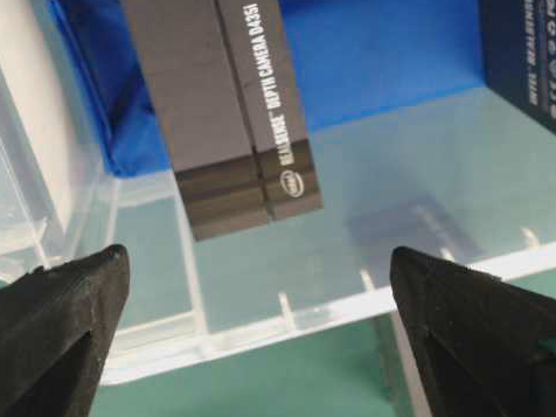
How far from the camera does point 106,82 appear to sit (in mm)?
349

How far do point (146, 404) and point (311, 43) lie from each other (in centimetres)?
24.9

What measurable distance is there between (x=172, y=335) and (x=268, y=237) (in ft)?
0.22

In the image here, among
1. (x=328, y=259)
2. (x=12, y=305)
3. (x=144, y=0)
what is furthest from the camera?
(x=328, y=259)

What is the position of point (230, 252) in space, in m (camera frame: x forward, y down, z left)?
(0.300, 0.018, 0.019)

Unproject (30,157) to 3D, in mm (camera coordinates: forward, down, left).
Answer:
(242, -17, 81)

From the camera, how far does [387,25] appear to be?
14.21 inches

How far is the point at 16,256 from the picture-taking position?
232 mm

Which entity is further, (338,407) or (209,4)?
(338,407)

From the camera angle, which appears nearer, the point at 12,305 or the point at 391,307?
the point at 12,305

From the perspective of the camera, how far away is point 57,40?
31.0cm

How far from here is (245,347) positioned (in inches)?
10.22

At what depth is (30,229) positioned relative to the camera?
228mm

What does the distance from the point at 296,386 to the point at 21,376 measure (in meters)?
0.39

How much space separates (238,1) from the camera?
257 mm

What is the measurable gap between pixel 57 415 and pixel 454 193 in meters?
0.21

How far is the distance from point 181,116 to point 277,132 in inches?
1.42

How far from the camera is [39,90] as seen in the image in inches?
10.59

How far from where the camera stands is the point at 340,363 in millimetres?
477

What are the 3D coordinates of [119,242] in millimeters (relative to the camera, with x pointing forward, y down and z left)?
(322, 15, 69)

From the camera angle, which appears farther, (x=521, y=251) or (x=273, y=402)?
(x=273, y=402)

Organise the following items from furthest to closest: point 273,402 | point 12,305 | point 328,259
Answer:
point 273,402 > point 328,259 > point 12,305

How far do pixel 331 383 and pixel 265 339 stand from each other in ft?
0.77
